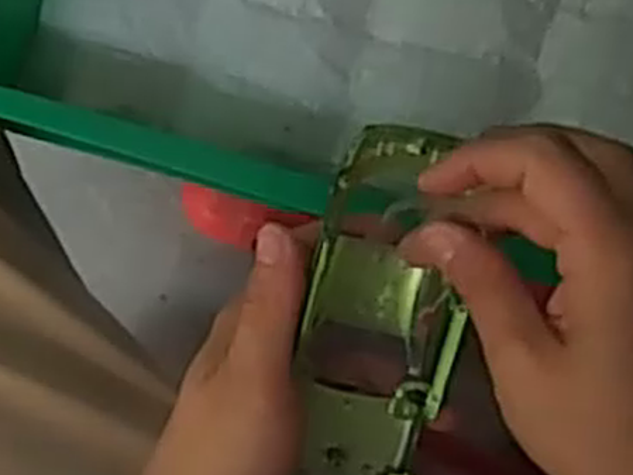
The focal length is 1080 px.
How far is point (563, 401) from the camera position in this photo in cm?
31.8

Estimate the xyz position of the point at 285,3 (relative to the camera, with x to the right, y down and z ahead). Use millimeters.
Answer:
(-17, -117, 557)

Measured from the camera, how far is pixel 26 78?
1.838ft

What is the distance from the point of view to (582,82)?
1.842 ft

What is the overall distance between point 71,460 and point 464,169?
0.23 m

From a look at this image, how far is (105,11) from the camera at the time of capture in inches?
21.96

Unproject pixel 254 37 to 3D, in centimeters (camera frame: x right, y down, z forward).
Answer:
(-3.2, -10.1, 55.6)

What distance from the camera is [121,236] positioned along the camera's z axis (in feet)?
3.28

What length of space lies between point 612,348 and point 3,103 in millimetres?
303

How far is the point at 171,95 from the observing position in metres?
0.56

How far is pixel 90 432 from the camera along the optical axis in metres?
0.47

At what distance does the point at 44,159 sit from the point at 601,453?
2.442 feet

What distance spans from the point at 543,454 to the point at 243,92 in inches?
11.14

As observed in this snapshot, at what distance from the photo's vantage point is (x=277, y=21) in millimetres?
556

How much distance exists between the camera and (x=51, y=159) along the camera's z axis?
3.199 ft

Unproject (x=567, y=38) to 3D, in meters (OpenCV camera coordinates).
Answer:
(0.119, -0.097, 0.569)
